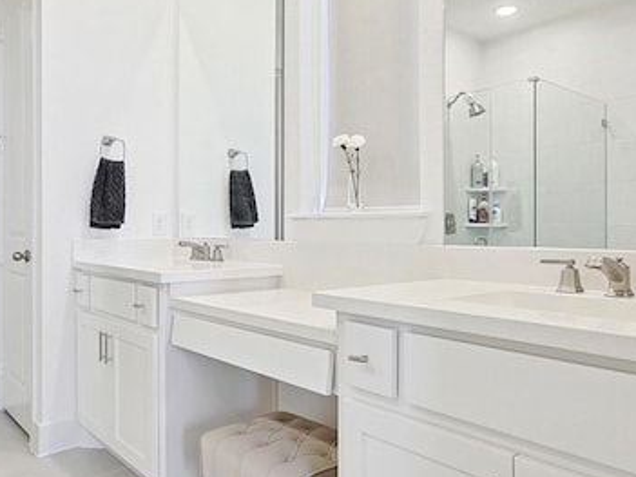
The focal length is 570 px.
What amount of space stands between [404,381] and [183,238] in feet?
6.34

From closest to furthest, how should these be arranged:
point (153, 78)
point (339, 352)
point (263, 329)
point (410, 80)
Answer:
point (339, 352) → point (263, 329) → point (410, 80) → point (153, 78)

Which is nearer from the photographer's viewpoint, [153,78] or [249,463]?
[249,463]

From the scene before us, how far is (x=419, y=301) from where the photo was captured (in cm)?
119

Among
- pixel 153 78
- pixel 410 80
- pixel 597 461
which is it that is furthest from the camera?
pixel 153 78

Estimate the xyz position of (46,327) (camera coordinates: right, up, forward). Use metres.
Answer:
(-1.27, -0.41, 2.55)

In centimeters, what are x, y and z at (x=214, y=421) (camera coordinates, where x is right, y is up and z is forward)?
(-39, -68, 210)

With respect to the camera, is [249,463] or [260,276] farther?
[260,276]

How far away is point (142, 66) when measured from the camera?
2.82 m

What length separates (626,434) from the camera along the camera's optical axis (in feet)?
2.93

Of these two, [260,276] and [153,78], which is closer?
[260,276]

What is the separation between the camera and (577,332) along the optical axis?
0.92 metres

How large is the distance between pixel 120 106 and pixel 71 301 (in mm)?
989

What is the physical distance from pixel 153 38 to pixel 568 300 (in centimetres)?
238

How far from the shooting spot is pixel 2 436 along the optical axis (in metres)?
2.76

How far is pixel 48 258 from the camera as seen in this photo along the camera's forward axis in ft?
8.30

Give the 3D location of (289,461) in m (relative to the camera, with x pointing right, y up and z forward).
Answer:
(-0.09, -0.63, 1.65)

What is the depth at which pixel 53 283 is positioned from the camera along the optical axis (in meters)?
2.56

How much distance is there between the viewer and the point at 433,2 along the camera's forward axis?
180 centimetres

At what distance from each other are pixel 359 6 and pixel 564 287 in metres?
1.25

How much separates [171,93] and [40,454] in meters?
1.86

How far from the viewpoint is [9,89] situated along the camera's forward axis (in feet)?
9.74

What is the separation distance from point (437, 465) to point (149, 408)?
1.23 m
